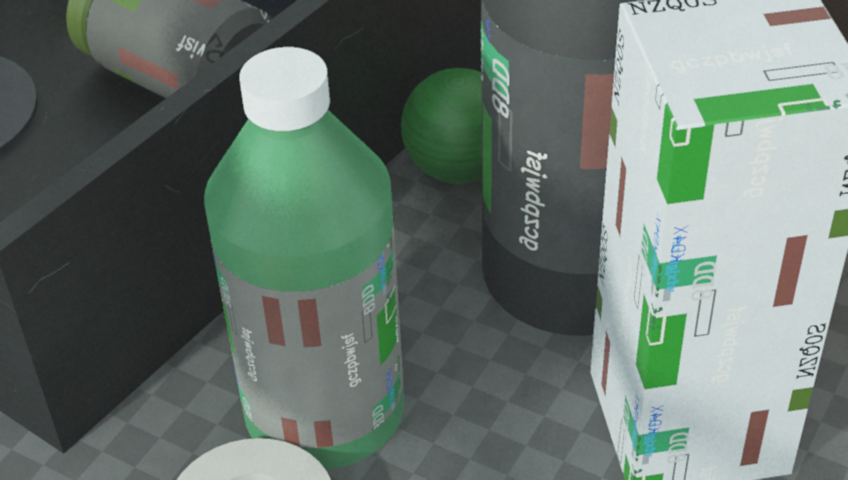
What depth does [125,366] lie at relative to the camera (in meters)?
0.619

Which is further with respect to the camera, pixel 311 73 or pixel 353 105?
pixel 353 105

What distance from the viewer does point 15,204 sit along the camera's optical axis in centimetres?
71.6

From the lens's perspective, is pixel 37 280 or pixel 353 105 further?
pixel 353 105

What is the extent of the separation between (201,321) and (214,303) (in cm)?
1.0

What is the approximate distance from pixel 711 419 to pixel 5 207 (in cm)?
36.7

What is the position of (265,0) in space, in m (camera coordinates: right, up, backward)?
(-0.092, 0.139, -0.835)

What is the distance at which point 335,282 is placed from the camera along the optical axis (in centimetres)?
52.4

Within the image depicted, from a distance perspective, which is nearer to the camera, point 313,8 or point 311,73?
point 311,73

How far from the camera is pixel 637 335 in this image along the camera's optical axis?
0.534 metres

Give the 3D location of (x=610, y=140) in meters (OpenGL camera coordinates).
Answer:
(0.069, 0.037, -0.535)

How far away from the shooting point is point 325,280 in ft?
1.712

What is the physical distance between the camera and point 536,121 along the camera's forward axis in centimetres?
56.8

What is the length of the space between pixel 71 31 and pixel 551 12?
1.094ft

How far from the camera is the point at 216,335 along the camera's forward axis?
2.146 ft

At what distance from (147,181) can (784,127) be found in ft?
0.848

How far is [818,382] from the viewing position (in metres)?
0.624

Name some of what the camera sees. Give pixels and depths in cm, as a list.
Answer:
- ball (446, 125): 68.3 cm
